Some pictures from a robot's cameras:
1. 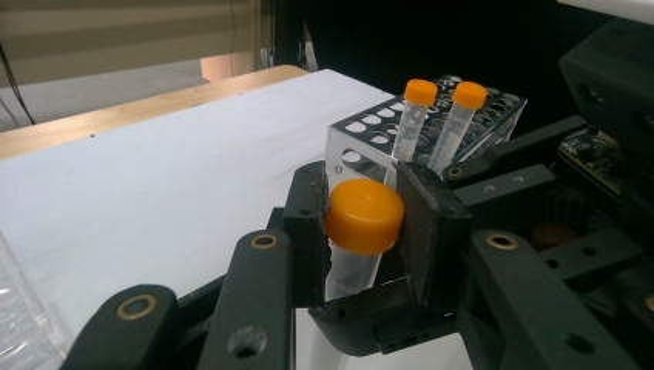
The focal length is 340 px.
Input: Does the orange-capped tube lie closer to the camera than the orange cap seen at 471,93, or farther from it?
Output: Closer
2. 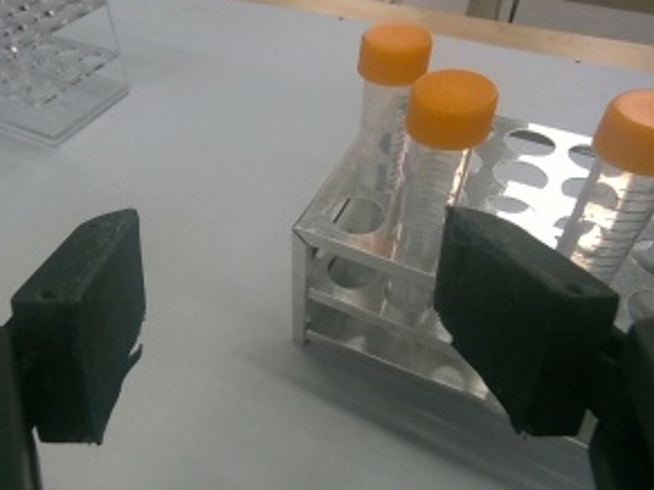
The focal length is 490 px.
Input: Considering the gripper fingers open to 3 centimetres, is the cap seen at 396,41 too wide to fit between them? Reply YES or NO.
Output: NO
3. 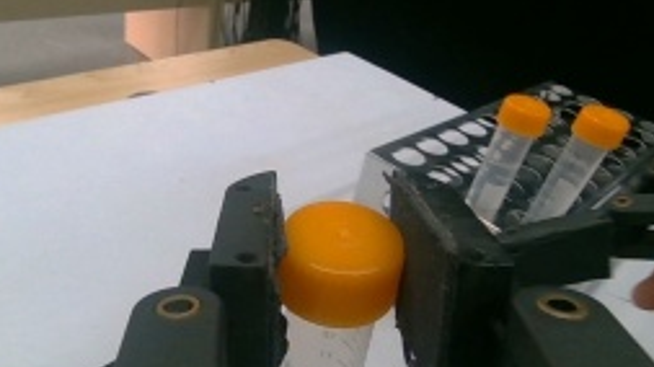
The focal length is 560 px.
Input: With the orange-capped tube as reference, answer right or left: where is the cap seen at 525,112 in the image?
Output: Right
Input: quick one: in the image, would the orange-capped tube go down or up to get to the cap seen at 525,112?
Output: Up
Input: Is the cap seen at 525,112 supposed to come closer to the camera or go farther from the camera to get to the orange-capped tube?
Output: Closer
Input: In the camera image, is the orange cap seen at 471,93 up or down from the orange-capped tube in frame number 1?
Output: Up
